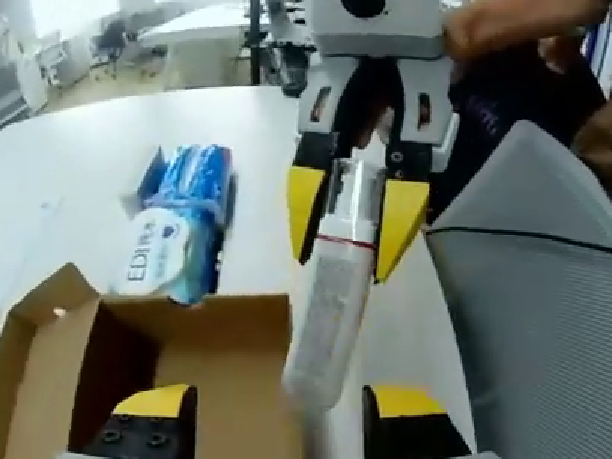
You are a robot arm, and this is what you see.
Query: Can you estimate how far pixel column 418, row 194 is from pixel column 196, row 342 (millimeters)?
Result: 229 millimeters
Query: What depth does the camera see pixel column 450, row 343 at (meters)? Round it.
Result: 0.30 meters
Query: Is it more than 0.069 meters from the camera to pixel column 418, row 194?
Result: Yep
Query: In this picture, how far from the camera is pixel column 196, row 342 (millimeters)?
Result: 264 millimeters
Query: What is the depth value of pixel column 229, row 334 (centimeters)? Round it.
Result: 26 centimeters
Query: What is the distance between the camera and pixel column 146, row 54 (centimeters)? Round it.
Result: 351 centimeters
